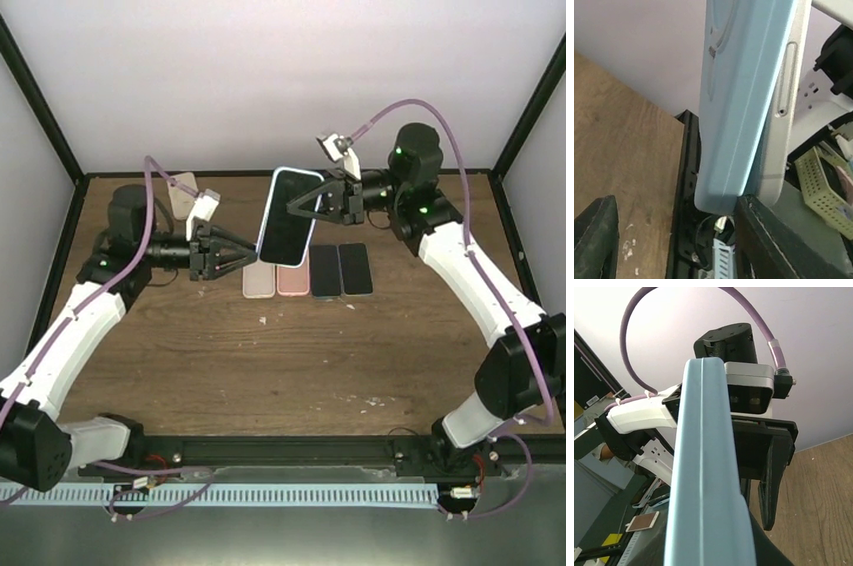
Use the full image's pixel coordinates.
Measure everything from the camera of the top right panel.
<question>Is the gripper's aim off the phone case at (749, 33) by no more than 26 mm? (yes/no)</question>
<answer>No.</answer>
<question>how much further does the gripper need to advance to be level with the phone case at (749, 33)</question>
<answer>6 mm.</answer>
